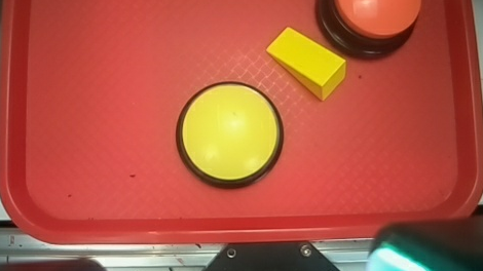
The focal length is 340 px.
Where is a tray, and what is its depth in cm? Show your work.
Pixel: (87, 203)
Endpoints: (0, 74), (478, 74)
Size in the image = 478 - 0 = 478 px
Real size ≈ 43.6 cm
Depth = focal length × real size / size in the image = 340 × 43.6 / 478 = 31.0 cm
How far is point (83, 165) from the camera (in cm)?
30.2
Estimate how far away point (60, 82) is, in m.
0.306
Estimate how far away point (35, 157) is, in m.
0.302
